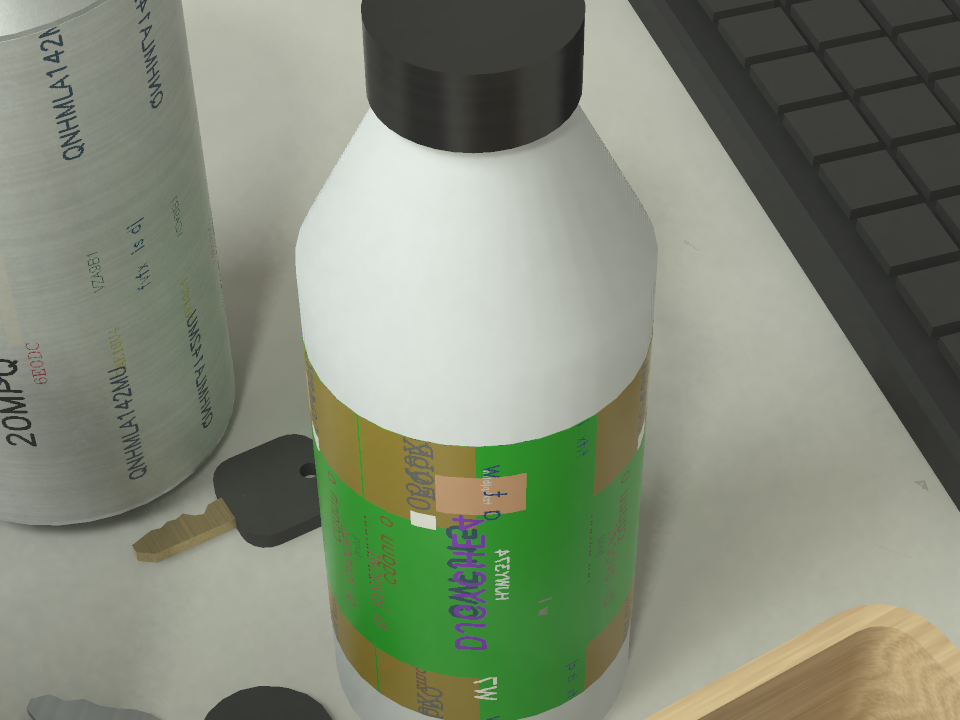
**Question:** What is the distance between the camera and pixel <958, 323>? Reply in plain English.
**Answer:** 40.1 centimeters or so.

**Question:** How far is pixel <909, 20> beyond the bottle at <478, 371> as seen from the camera? Reply in plain English.
**Answer:** Around 19.7 centimeters deeper.

**Question:** If I'm looking through this camera, how far away is the key at <249, 501>? Reply in plain English.
**Answer:** 38.6 centimeters or so.

**Question:** How far away from the viewer does pixel <365, 19> sit? Reply in plain English.
**Answer:** Approximately 26.2 centimeters.

**Question:** How far from the camera would you say pixel <883, 224> is? Reply in plain English.
**Answer:** Somewhere near 42.1 centimeters.

**Question:** Farther one, pixel <300, 419> or pixel <564, 71>? Reply in plain English.
**Answer:** Pixel <300, 419> is more distant.

**Question:** Pixel <365, 19> from pixel <909, 20>, distance? Reply in plain English.
**Answer:** Around 24.4 centimeters, point to point.

